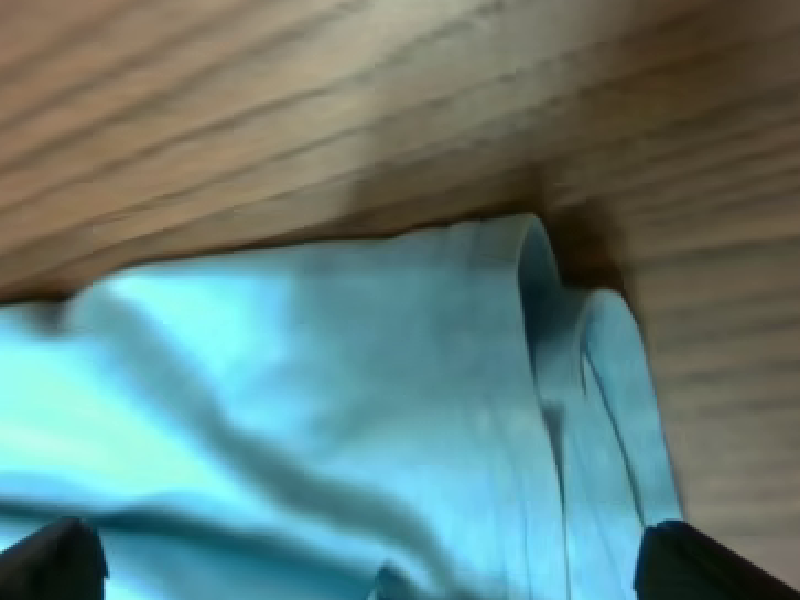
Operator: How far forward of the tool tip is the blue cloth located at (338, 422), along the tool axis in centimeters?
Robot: 6.2 cm
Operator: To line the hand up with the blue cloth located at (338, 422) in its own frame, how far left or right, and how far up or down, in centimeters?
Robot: left: 0.7 cm, then down: 2.1 cm
